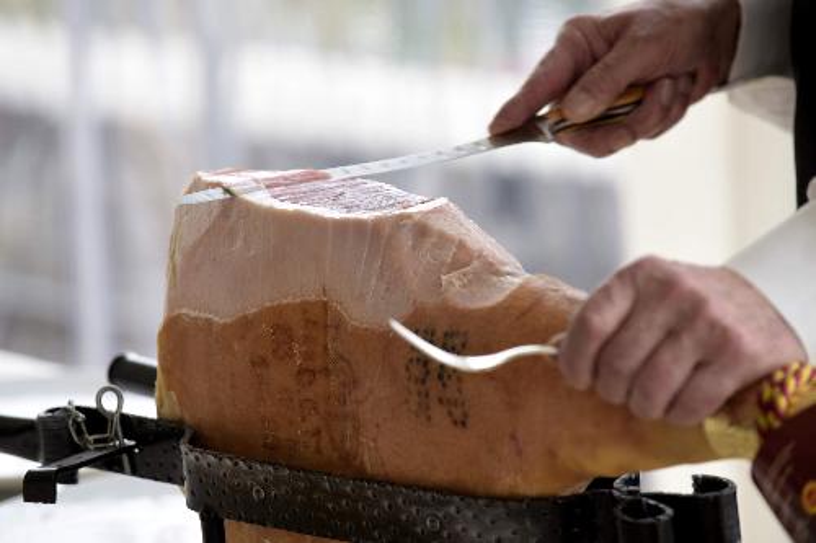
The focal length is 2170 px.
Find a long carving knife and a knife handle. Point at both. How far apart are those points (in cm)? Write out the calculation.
Long carving knife: at (456, 152), depth ≈ 154.7 cm
Knife handle: at (604, 118), depth ≈ 172.8 cm
Offset across the image ≈ 12.8 cm
Depth offset = 172.8 - 154.7 = 18.1 cm
Distance = √(offset across the image² + depth offset²) = √(12.8² + 18.1²) = 22.2 cm
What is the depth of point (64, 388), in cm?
212.8
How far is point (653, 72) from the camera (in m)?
1.766
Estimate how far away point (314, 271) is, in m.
1.511
